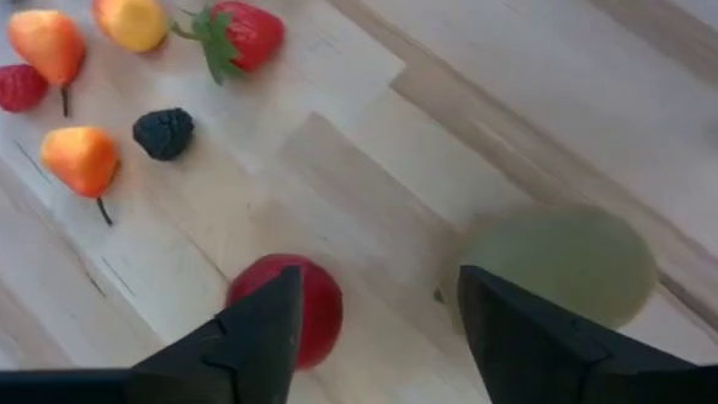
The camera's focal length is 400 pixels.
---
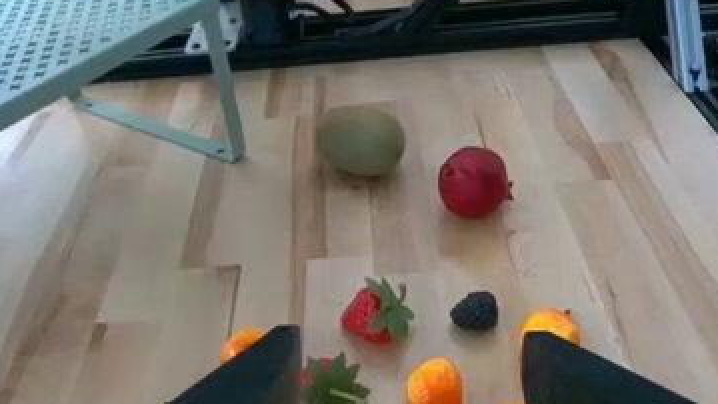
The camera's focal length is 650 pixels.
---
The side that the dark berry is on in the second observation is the right.
